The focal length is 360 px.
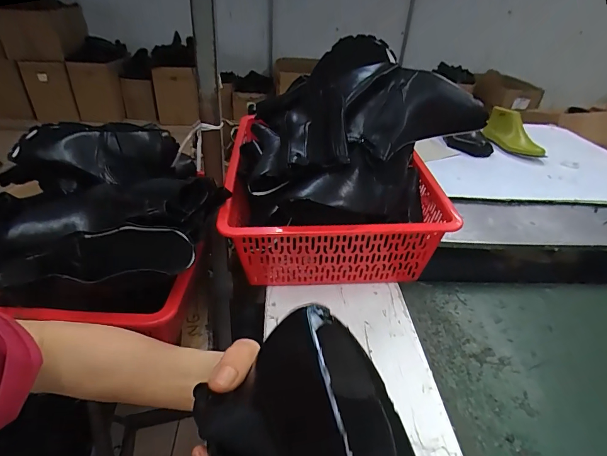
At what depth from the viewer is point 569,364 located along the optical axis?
568 millimetres

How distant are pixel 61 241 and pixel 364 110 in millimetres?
481

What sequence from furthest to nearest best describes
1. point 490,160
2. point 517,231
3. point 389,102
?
point 490,160, point 517,231, point 389,102

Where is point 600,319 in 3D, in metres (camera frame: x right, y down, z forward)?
(0.536, 0.164, 0.653)

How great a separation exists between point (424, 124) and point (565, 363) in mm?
438

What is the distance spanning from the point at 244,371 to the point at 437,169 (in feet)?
3.03

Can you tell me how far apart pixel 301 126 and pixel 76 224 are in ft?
1.20

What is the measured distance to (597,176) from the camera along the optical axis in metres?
1.07

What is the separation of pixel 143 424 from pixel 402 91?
1210mm

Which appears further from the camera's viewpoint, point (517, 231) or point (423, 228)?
point (517, 231)

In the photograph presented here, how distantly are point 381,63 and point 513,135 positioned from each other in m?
0.84

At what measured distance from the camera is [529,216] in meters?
0.88

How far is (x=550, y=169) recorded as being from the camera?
109.4 centimetres

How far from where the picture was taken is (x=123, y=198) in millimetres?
576

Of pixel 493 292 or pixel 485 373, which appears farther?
pixel 493 292

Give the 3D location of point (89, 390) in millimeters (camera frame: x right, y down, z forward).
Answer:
(-207, 157, 350)

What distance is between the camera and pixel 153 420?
1.15m

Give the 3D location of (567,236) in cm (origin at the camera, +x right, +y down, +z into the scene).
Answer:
(59.5, 1.9, 81.7)

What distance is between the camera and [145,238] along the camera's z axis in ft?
1.64

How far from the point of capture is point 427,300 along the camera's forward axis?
674 mm

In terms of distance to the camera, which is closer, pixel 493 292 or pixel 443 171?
pixel 493 292

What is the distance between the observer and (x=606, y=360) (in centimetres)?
58.0

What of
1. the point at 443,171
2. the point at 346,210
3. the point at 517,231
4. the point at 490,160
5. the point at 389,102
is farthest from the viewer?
the point at 490,160
